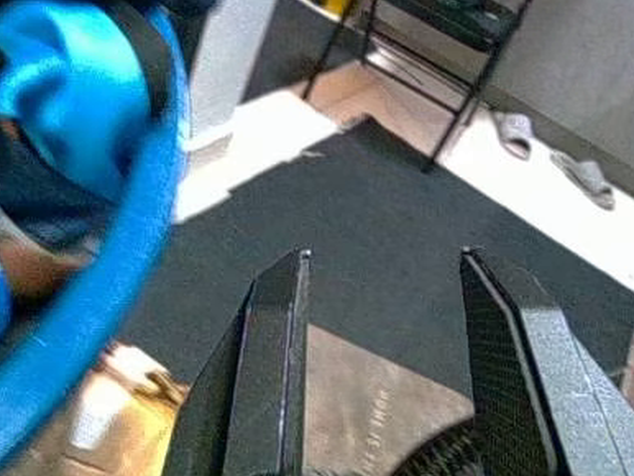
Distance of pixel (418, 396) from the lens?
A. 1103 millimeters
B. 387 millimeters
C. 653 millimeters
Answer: A
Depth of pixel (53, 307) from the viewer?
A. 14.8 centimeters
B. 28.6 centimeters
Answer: A
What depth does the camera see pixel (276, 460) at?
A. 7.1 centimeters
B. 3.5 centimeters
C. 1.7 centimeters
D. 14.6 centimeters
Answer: A
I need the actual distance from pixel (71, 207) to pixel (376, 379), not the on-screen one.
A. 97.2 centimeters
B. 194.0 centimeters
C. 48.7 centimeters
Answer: A
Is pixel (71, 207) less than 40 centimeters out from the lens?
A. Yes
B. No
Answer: A
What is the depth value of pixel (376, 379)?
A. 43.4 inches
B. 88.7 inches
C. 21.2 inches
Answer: A
